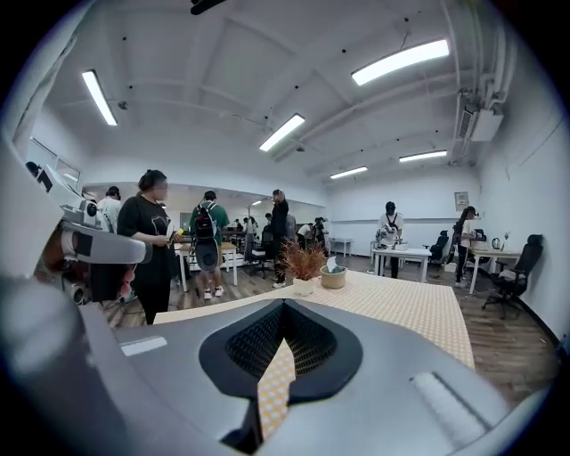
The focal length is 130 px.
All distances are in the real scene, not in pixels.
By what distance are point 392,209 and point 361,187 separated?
9.387ft

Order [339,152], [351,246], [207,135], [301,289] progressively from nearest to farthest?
[301,289]
[207,135]
[339,152]
[351,246]

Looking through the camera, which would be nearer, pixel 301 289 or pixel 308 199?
pixel 301 289

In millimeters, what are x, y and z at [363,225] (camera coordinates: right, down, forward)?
(2893, -174, 4542)

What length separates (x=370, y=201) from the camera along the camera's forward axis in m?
4.260

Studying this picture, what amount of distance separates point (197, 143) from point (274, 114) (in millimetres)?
1934

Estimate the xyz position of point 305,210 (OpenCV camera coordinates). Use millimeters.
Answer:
(878, -839, 5606)

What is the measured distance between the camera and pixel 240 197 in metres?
5.158

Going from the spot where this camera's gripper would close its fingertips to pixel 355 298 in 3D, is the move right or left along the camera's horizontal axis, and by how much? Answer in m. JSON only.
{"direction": "right", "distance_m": 0.332}

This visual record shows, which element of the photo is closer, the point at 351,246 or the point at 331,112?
the point at 331,112

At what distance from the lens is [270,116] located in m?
2.282

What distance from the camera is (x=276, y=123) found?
2687 millimetres

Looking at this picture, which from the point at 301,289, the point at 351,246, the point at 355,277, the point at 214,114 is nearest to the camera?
the point at 301,289

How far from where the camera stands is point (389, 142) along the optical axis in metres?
2.604

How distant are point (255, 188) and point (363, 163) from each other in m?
3.567

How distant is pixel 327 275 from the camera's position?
26.42 inches

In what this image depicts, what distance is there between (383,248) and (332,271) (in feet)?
5.815

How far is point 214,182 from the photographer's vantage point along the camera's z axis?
291.0 cm

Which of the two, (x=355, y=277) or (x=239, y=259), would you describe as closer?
(x=355, y=277)

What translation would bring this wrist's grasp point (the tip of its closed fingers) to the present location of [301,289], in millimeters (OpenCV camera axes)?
(83, 226, 492)

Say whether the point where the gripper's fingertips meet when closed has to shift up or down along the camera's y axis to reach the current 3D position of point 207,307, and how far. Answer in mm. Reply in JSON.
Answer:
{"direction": "down", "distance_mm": 266}

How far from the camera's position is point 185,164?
2461mm

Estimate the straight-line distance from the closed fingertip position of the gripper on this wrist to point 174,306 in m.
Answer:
2.296

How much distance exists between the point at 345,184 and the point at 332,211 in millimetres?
1225

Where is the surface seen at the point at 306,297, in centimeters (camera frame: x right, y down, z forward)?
(10.0, 31.3, 58.2)

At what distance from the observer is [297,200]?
15.173ft

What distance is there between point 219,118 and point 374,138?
3.781 meters
